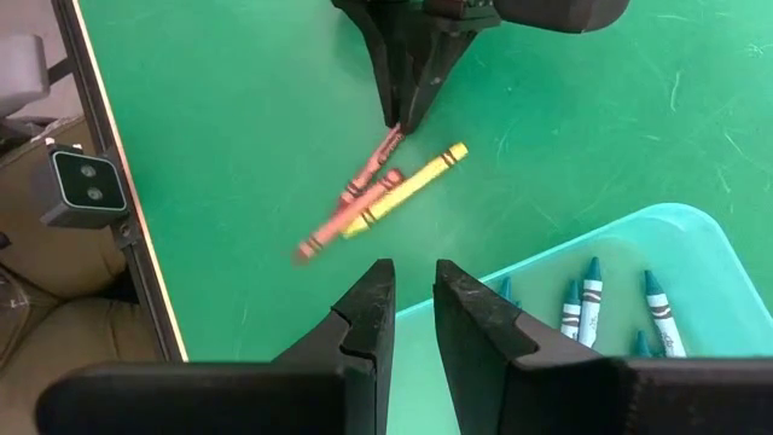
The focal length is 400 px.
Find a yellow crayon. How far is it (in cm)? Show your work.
Location: (454, 155)
Edges: (344, 235), (464, 146)
Apparent size = sqrt((464 - 344)**2 + (235 - 146)**2) = 149 px
Physical size ~ 9.2 cm
Distance from the camera = focal length * physical size / apparent size = 400 * 9.2 / 149 = 24.7 cm
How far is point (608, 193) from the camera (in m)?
0.22
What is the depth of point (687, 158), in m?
0.21
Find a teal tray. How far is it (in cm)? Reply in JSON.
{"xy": [713, 296], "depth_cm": 19.8}
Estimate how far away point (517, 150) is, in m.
0.23
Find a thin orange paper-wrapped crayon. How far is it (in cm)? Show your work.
Location: (309, 248)
Edges: (297, 257), (399, 172)
Apparent size = sqrt((399 - 297)**2 + (257 - 172)**2) = 133 px
Physical size ~ 8.6 cm
Distance from the camera = focal length * physical size / apparent size = 400 * 8.6 / 133 = 25.9 cm
